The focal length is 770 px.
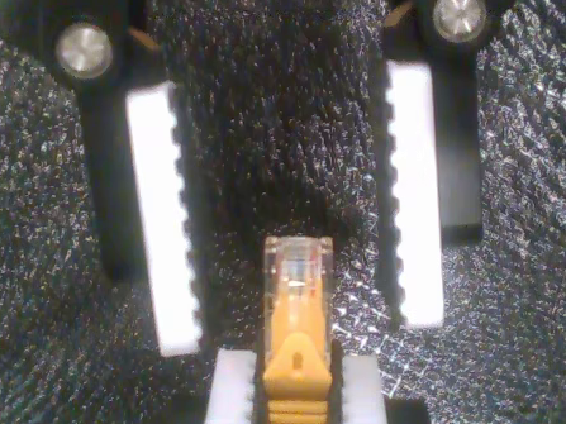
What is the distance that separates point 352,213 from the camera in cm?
43.3

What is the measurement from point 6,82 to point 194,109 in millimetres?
105

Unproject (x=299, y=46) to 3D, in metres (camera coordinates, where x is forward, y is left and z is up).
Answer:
(0.434, -0.009, 0.094)

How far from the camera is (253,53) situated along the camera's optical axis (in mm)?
435

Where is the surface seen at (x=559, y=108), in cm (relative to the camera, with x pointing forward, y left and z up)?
(43.0, -15.5, 5.8)

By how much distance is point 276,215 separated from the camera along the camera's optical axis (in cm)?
43.4

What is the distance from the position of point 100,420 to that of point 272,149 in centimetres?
17.9

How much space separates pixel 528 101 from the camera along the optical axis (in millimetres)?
430

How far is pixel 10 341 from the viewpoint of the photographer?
1.440 feet

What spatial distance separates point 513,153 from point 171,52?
20.0 centimetres

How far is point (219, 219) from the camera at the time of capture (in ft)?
1.424

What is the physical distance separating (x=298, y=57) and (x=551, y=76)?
143 mm

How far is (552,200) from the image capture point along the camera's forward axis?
43.0cm

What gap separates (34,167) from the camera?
0.437 meters

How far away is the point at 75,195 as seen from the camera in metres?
0.436

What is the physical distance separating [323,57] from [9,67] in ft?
0.576

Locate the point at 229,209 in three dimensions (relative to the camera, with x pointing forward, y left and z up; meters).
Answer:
(0.434, 0.030, 0.001)

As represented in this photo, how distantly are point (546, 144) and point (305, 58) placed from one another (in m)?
0.143
